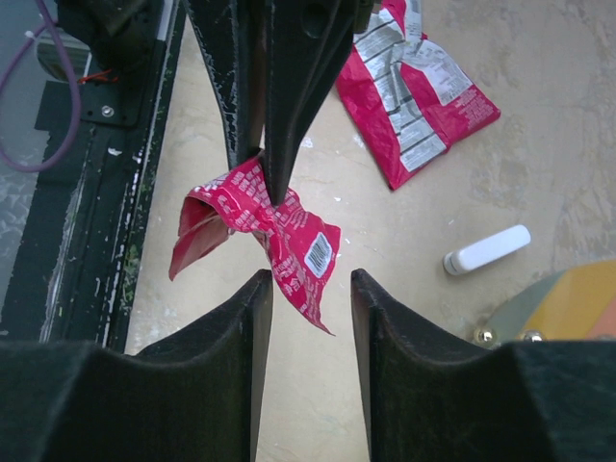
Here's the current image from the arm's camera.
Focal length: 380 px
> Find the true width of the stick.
2.9 centimetres
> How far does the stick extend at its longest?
11.1 centimetres
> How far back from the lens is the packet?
13.7 centimetres
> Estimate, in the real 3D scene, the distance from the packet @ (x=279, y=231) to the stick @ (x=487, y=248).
38.1 centimetres
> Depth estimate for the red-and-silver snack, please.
47.9 centimetres
